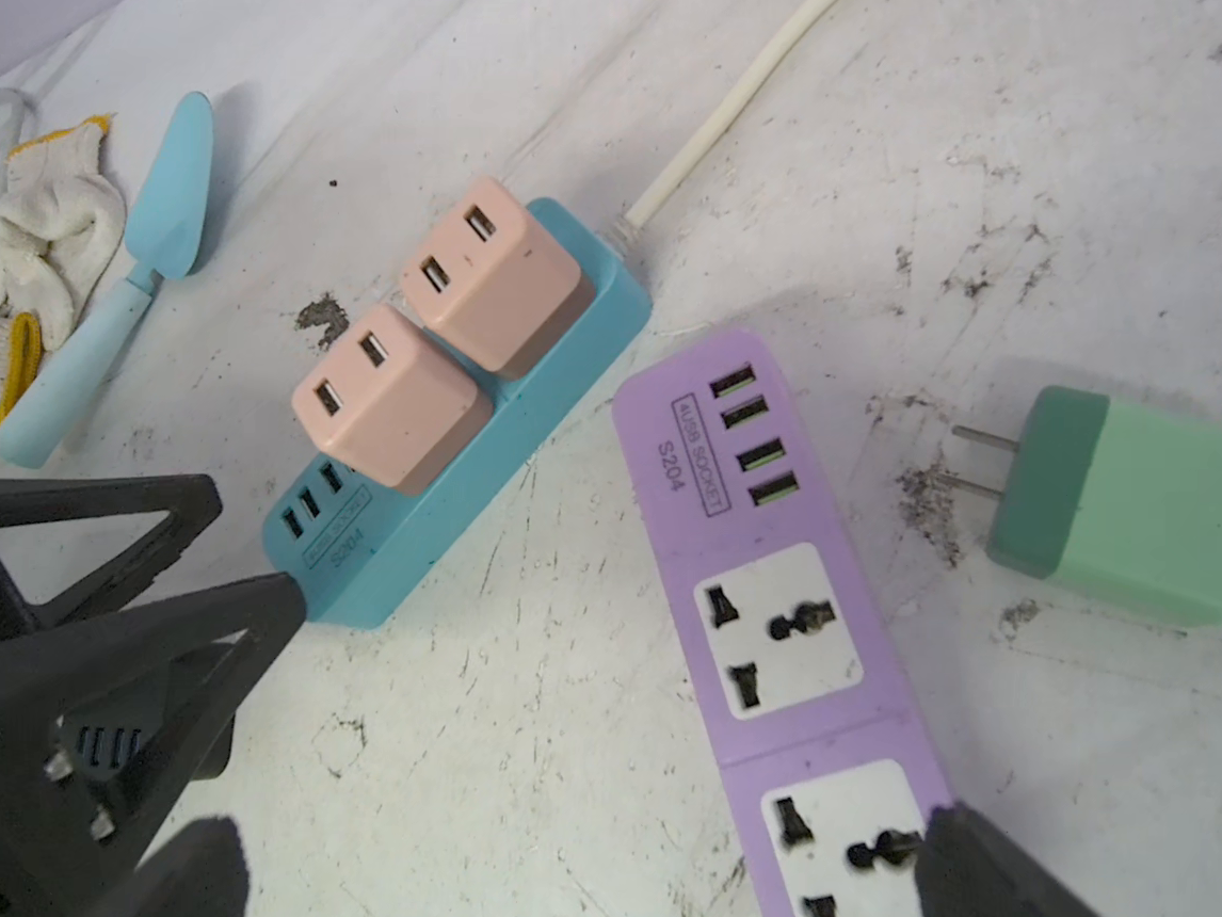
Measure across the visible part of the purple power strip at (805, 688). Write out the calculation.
Actual size ≈ 4.9 cm
Edges: (704, 719), (899, 661)
Size in pixels = √((899 - 704)² + (719 - 661)²) = 203 px
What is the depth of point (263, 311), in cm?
34.6
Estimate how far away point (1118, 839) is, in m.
0.168
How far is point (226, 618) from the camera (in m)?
0.183
